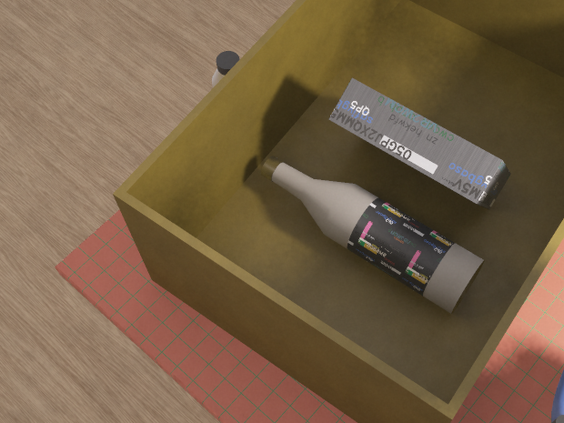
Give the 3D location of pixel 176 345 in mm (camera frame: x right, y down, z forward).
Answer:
(-128, 163, 951)

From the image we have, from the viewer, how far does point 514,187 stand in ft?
3.401

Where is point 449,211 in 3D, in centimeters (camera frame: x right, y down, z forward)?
(22.3, 0.0, 102.3)

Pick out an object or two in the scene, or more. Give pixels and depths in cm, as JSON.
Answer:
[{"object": "box", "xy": [421, 144], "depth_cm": 88.1}, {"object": "bottle", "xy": [383, 236], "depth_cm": 92.8}]

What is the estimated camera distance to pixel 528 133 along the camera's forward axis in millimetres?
1078

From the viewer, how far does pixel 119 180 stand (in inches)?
81.20

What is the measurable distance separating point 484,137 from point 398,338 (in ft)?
1.062

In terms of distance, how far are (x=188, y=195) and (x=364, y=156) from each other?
0.887 ft

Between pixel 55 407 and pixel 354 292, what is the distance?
3.491 ft

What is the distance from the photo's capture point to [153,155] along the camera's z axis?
32.35 inches

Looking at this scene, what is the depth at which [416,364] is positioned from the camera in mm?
925

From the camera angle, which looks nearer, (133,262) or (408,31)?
(133,262)

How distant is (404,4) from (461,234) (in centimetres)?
40.3

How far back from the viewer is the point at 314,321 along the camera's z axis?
72.7 cm

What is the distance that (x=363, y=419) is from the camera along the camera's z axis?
0.871 metres

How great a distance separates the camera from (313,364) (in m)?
0.823
